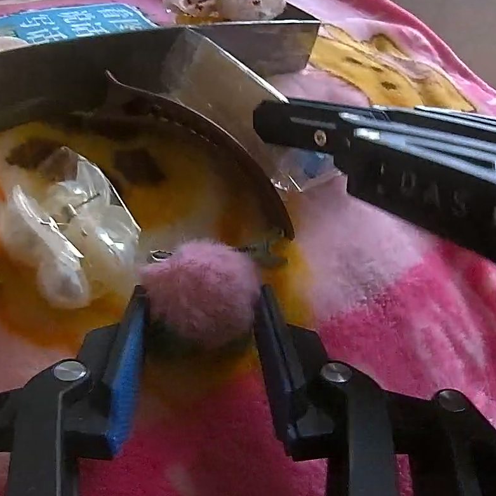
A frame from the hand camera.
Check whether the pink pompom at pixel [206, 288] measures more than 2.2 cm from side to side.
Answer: yes
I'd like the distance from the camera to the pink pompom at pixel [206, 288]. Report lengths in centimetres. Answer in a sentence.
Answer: I'd say 10.6 cm.
